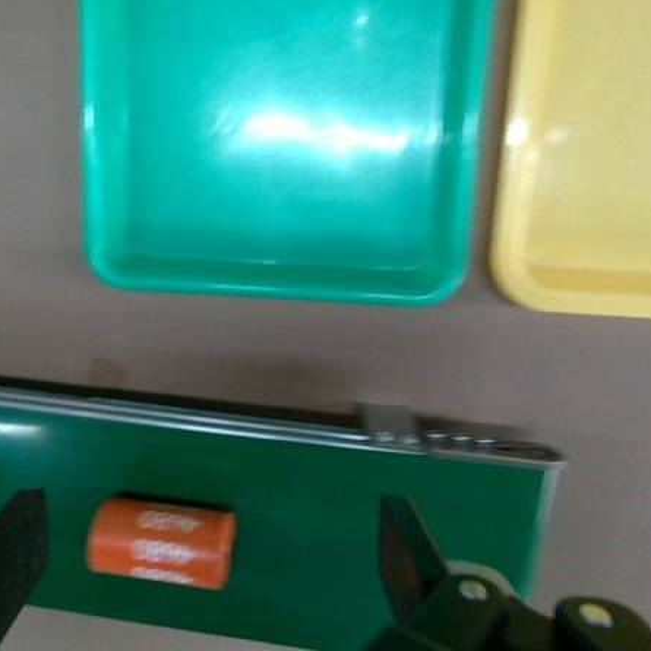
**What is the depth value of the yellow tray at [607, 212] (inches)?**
It's roughly 14.2 in from the lens.

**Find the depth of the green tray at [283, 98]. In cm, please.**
I'd estimate 37.1 cm.

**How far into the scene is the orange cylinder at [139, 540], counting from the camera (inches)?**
Close to 13.5 in.

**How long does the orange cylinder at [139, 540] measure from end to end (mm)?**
Roughly 88 mm.

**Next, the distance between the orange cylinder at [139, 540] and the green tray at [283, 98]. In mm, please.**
About 294 mm.

